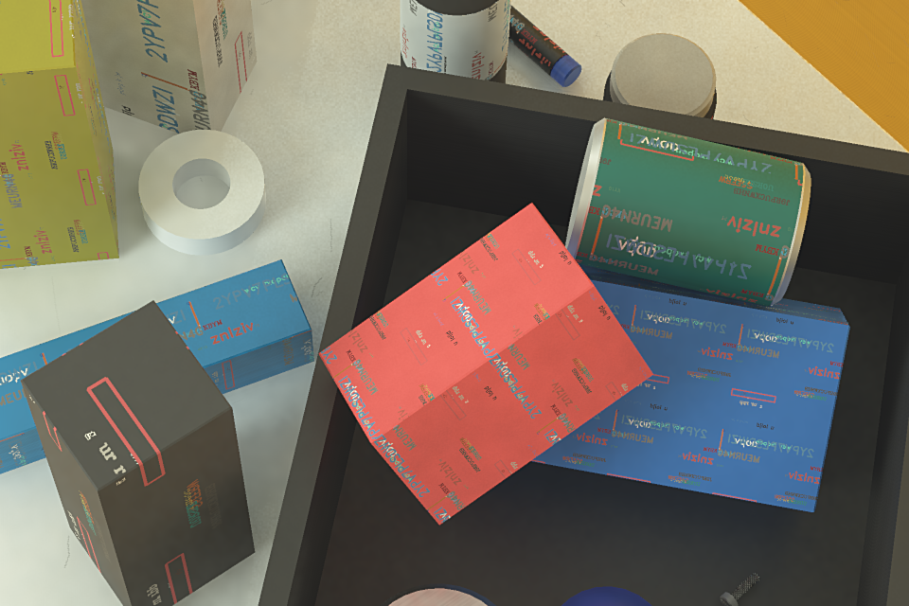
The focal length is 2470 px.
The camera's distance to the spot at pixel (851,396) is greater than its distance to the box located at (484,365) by 19 cm.
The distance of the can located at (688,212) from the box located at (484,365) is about 14 cm.
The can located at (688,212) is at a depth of 120 cm.
